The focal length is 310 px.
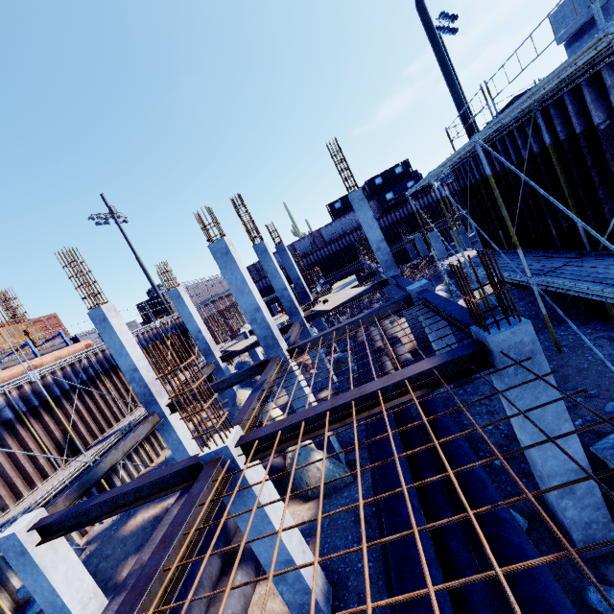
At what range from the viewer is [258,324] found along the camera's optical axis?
32.7 feet

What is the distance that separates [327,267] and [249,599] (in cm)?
3437

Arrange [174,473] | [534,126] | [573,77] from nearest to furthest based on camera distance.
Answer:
[174,473], [573,77], [534,126]

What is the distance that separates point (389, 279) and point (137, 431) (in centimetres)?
1151

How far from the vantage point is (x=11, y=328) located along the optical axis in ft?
58.6

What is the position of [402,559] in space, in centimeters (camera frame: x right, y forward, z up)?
(133, 428, -352)

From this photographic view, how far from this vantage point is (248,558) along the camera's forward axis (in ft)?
24.1

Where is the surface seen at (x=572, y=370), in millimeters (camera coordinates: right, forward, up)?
(6636, 7680, -1596)

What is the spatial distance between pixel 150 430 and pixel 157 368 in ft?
35.3

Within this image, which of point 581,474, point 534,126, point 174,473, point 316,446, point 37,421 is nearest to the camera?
point 581,474

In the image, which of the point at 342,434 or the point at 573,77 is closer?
the point at 573,77

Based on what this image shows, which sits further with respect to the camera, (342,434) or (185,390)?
(342,434)

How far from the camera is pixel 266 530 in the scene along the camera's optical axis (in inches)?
213

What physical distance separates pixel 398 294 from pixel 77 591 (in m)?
13.7

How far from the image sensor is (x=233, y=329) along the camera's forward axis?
108ft

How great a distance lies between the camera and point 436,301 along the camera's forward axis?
7516 mm

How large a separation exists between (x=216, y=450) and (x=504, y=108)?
96.2 ft

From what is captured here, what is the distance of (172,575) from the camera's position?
11.9ft

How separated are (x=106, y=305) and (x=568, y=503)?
508 inches

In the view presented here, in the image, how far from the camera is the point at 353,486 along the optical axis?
9047 mm

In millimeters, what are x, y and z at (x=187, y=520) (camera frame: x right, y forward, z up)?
(-1546, 3973, -2762)

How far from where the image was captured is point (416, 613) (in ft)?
11.9

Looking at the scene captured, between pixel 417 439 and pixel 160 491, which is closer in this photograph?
pixel 160 491
